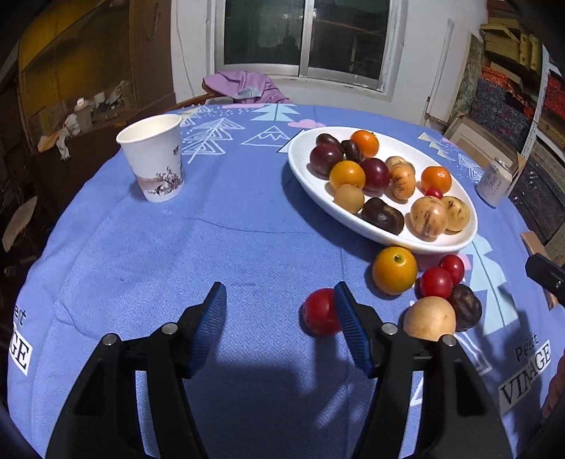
The distance from the camera to pixel column 212, row 139 is 33.1 centimetres.
In terms of distance to the camera, between pixel column 120, row 191 and pixel column 176, row 299 the larger belongs to pixel column 120, row 191.
A straight line from pixel column 120, row 191 to pixel column 131, row 92 would be 94.7 centimetres long.
Pixel column 212, row 139 lies at a distance from pixel column 176, row 299 of about 28.1 centimetres.
Relative to the camera, pixel column 301, row 236 sits at a depth of 19.3 centimetres.
